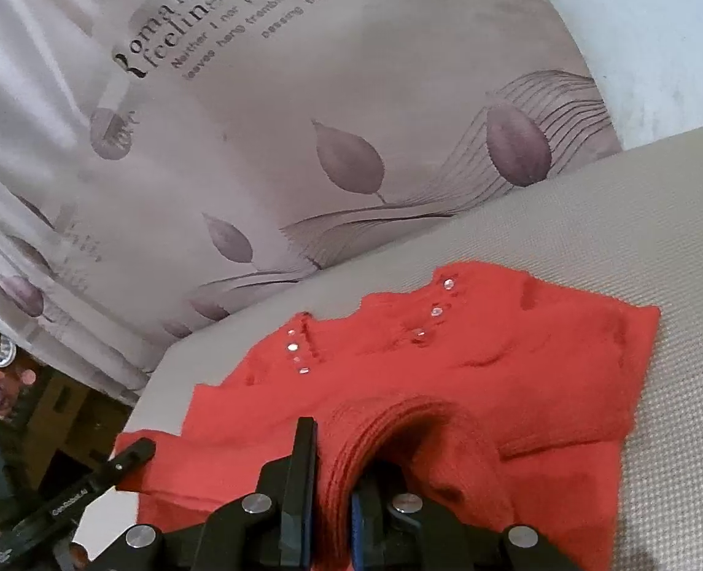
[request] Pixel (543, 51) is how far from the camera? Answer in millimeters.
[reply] About 225 millimeters.
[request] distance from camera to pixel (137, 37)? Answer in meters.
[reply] About 0.223 meters.
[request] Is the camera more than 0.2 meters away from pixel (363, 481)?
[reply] No.
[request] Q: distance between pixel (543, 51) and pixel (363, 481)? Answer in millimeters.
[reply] About 310 millimeters.
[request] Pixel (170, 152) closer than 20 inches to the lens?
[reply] Yes.
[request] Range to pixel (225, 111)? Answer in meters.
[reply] About 0.291 meters.
